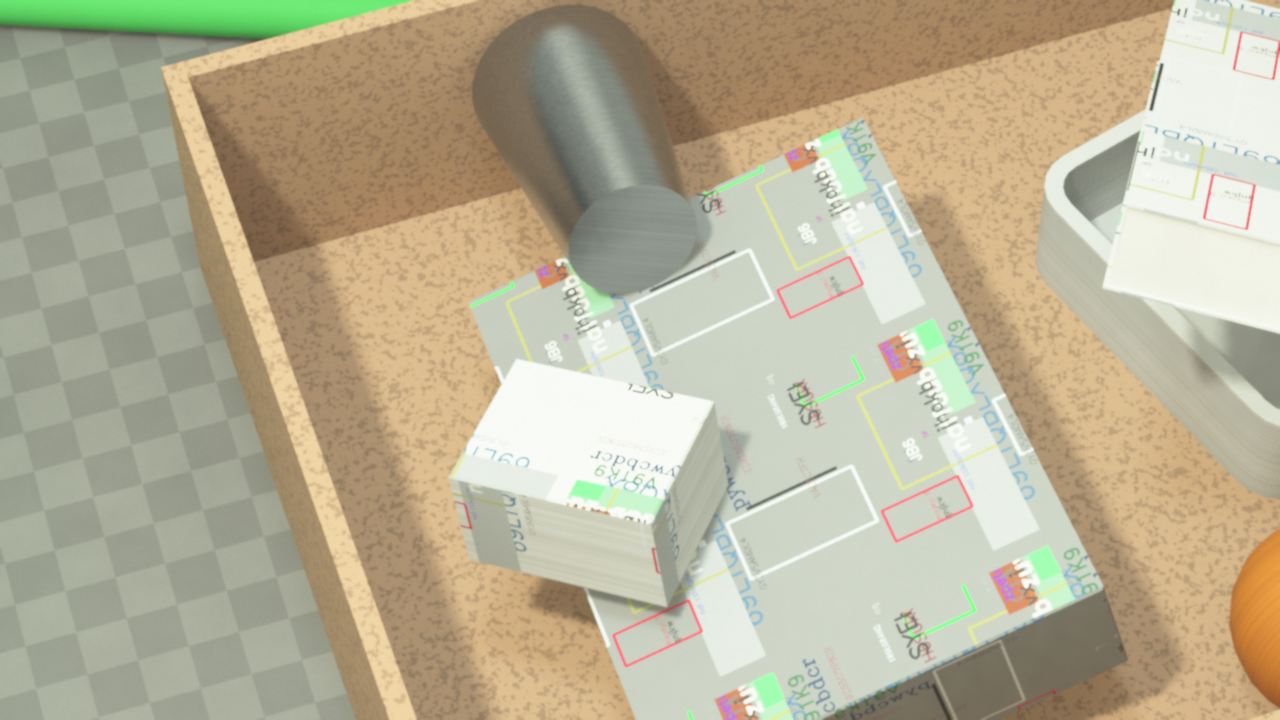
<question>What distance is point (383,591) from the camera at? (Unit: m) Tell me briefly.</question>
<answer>Maybe 1.24 m.</answer>
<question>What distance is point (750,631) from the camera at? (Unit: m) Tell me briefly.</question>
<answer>Maybe 1.15 m.</answer>
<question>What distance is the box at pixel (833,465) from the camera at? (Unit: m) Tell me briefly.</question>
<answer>Maybe 1.17 m.</answer>
